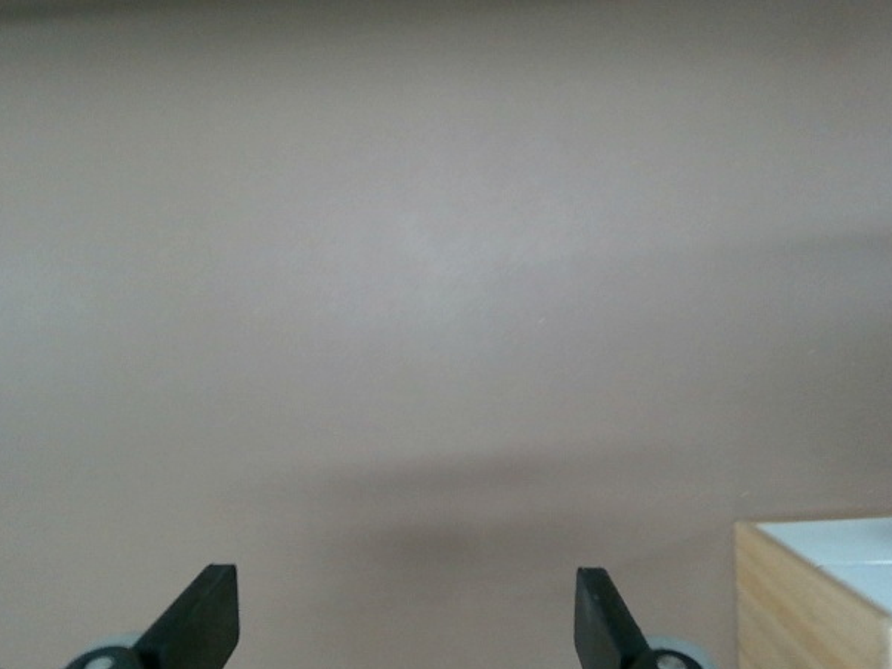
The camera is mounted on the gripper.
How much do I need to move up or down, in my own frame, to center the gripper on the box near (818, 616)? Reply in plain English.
In the wrist view, the vertical jog that puts the tool tip in line with the box near (818, 616) is 14.8 centimetres down.
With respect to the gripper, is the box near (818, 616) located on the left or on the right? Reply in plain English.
In the photo, the box near (818, 616) is found to the right of the gripper.
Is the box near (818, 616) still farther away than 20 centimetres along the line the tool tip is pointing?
Yes.
